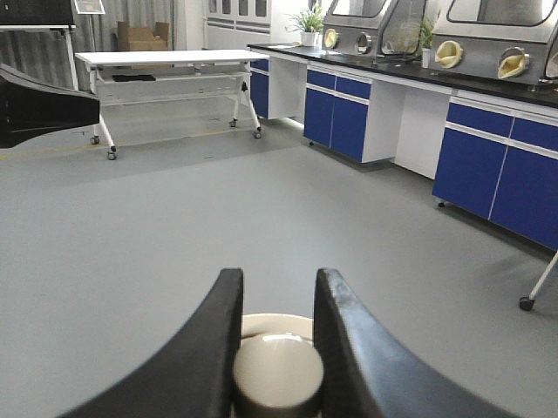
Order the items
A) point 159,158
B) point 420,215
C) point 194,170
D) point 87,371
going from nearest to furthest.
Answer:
1. point 87,371
2. point 420,215
3. point 194,170
4. point 159,158

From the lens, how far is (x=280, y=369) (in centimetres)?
9.0

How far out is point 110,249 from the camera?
2093mm

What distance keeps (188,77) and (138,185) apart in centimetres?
111.3

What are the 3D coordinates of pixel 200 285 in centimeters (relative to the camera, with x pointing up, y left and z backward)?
(-38.8, 32.6, -184.9)

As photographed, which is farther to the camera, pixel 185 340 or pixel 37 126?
pixel 37 126

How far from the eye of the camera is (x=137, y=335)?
156.2cm

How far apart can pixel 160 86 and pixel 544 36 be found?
2.60 m

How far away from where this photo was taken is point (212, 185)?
285.7 centimetres

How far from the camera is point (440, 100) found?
9.220ft

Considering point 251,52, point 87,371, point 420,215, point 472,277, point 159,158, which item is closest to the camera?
point 87,371

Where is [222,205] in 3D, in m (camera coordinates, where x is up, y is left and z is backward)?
(-0.064, 0.328, -2.596)

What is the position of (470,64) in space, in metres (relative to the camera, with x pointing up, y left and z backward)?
(0.724, -1.066, -2.414)

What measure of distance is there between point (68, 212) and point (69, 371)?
124.7 centimetres

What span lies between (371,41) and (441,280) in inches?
72.76

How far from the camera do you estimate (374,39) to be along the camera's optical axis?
3036 millimetres

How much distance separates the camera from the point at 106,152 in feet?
11.19

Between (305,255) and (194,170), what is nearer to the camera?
(305,255)

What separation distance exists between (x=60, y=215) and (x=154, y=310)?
1.07m

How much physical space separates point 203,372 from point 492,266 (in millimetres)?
2250

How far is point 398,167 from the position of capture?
3.32 meters

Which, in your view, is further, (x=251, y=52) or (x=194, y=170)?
(x=251, y=52)

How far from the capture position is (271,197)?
8.945 ft
